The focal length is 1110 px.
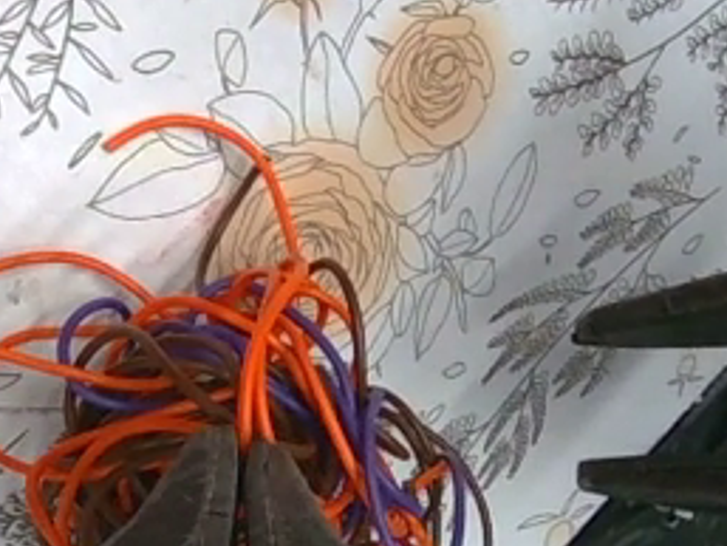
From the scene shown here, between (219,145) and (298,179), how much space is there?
18 mm

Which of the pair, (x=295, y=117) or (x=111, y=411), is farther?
(x=295, y=117)

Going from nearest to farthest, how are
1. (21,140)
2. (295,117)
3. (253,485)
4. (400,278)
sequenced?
1. (253,485)
2. (21,140)
3. (295,117)
4. (400,278)

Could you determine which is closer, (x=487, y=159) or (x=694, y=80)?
(x=487, y=159)

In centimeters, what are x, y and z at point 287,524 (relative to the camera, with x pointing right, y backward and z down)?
(-0.7, -10.7, 2.4)

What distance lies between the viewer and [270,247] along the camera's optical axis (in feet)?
0.681

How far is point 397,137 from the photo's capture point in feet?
0.713

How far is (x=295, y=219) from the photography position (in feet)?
0.684

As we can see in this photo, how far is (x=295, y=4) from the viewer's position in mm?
199

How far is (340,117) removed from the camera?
210mm

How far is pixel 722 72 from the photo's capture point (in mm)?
261

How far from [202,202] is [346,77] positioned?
0.119ft

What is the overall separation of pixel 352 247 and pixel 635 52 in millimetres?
78

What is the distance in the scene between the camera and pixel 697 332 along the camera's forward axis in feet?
0.643

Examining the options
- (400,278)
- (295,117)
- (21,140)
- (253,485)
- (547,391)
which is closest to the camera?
(253,485)

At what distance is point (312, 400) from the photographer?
0.176 m

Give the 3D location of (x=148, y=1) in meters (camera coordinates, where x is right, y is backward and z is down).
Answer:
(-0.036, -0.185, -0.045)

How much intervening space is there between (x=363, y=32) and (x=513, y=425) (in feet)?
0.312

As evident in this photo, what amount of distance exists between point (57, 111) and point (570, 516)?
0.514 feet

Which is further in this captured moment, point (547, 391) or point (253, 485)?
point (547, 391)

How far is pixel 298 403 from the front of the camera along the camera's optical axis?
0.178m

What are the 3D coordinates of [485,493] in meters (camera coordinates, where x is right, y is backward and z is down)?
(0.027, -0.251, 0.050)

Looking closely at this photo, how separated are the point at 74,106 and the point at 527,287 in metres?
0.108
